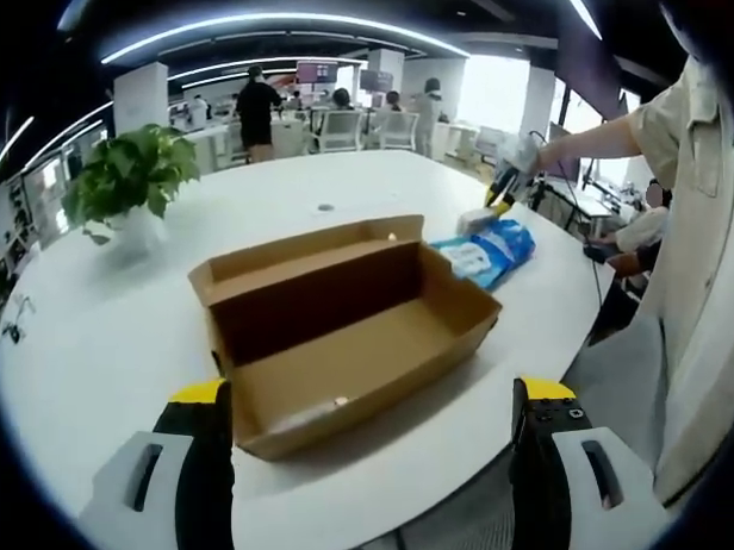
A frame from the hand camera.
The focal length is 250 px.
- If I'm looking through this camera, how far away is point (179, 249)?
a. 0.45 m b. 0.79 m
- a.
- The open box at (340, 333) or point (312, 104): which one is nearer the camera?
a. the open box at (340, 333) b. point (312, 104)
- a.
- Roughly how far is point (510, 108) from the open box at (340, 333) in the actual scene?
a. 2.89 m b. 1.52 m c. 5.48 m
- c.
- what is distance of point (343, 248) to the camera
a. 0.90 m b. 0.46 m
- b.
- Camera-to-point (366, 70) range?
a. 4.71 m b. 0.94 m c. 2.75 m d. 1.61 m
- c.
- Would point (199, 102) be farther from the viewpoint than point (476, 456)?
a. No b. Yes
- b.
